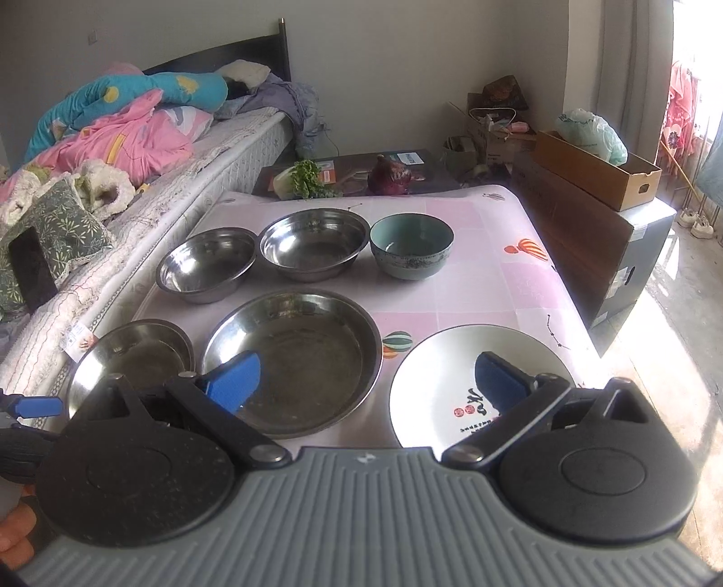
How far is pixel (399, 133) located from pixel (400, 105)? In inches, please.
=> Somewhere around 6.9 in.
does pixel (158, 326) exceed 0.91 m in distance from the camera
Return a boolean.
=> false
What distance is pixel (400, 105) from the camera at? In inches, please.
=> Maybe 71.3 in.
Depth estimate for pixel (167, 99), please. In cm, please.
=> I'd estimate 93.7 cm.
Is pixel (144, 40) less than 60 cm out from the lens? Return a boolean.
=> false
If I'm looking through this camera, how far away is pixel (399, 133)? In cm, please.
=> It's 191.4 cm away.
